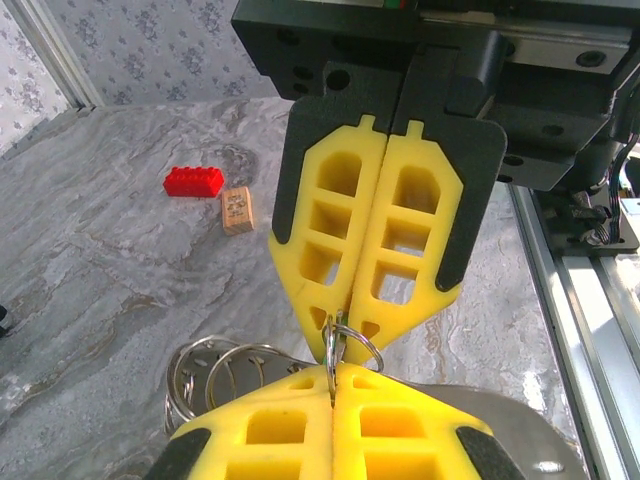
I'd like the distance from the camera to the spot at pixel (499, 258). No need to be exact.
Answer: Around 14 inches
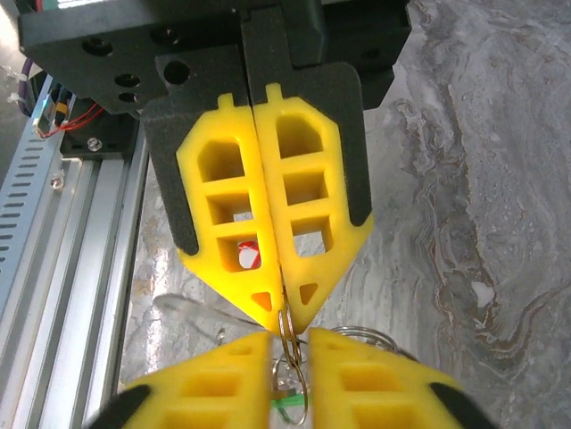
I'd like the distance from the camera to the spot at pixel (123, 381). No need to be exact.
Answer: Around 10 inches
